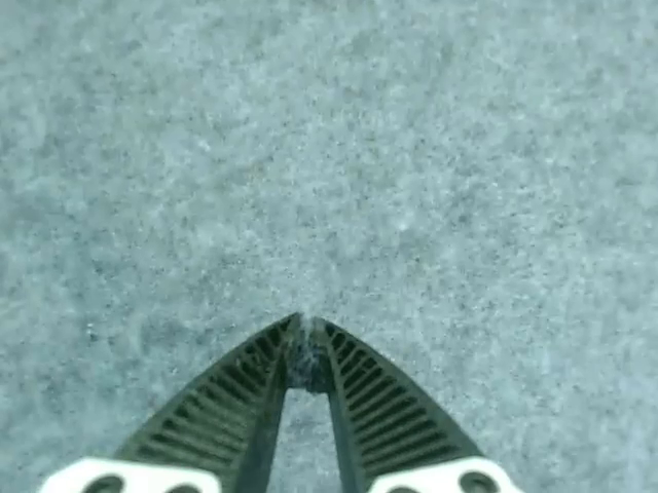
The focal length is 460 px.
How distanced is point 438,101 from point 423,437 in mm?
107

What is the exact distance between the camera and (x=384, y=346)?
14.2 centimetres

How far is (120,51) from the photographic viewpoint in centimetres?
16.1

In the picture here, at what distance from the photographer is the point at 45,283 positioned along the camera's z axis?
0.491ft

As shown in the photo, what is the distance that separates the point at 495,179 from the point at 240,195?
8.2 centimetres

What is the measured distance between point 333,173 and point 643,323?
0.10m

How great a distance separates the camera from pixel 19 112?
16.0 cm

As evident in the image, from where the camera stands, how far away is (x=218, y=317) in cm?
14.5

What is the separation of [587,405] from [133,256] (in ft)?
0.48

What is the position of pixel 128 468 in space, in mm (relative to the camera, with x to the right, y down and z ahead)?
(-34, 36, 75)

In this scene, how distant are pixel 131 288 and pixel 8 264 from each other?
0.139 feet

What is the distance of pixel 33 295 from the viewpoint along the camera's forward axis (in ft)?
0.49

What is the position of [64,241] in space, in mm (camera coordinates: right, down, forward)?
(-90, -2, 152)

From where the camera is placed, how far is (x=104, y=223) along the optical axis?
0.498 feet

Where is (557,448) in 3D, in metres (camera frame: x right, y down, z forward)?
(0.063, 0.058, 0.134)

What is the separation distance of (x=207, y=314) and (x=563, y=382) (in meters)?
0.11

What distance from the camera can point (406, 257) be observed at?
0.476 feet

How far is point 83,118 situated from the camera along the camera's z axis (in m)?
0.16
